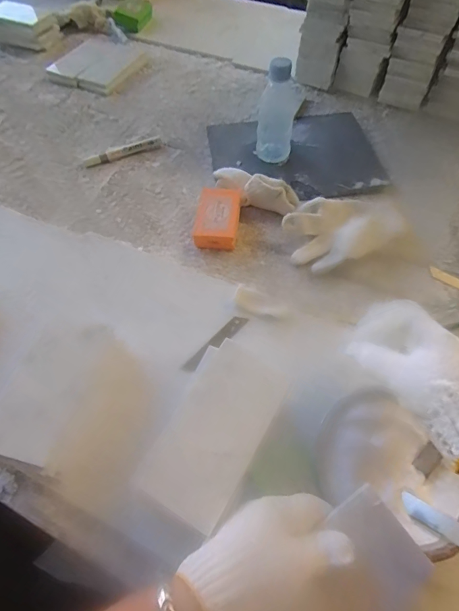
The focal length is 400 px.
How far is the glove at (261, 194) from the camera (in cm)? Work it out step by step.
Edge pixels: (214, 181), (299, 202)
Physical size ~ 13.3 cm
Size in the image = sqrt((299 - 214)**2 + (202 - 181)**2) = 88 px
Distance = focal length * physical size / size in the image = 400 * 13.3 / 88 = 60.5 cm
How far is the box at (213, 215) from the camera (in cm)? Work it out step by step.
Edge pixels: (216, 187), (216, 250)
Physical size ~ 9.1 cm
Size in the image = 250 - 187 = 63 px
Distance = focal length * physical size / size in the image = 400 * 9.1 / 63 = 57.8 cm
